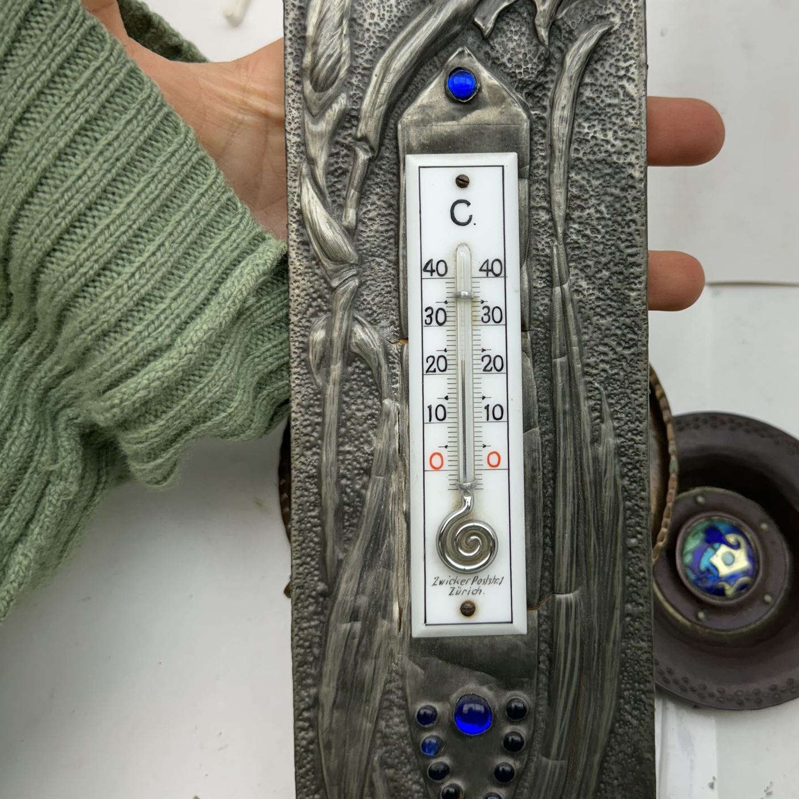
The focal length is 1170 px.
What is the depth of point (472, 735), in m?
0.27
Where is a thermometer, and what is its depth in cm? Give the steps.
Pixel: (466, 396)
Endpoints: (462, 153), (466, 635)
Size in pixels = sqrt((466 - 462)**2 + (635 - 153)**2) = 482 px
True size ~ 11.3 cm
Depth = focal length * true size / size in pixels = 1170 * 11.3 / 482 = 27.4 cm
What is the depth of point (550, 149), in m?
0.28
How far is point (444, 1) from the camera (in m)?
0.28
